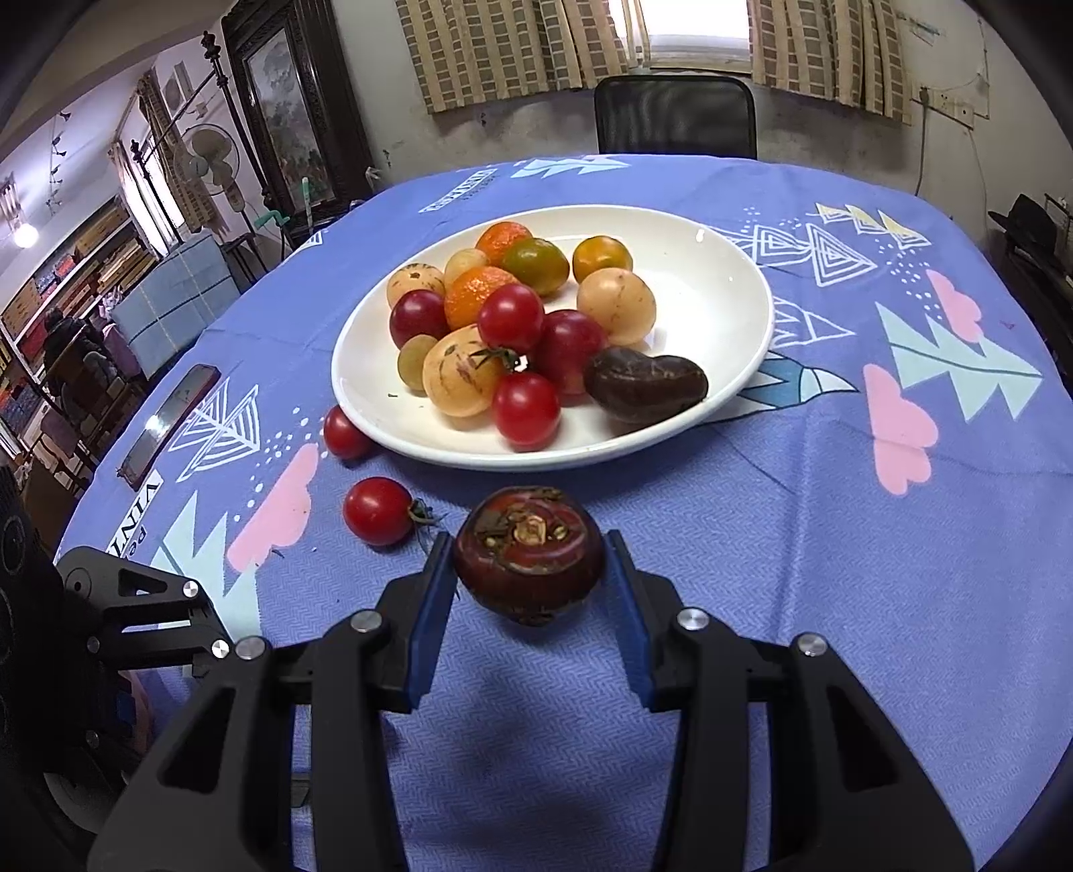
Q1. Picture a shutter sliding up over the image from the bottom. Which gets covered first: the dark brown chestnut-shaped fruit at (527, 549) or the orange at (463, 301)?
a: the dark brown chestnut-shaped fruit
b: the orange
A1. a

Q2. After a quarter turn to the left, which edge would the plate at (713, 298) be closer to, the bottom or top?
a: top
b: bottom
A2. a

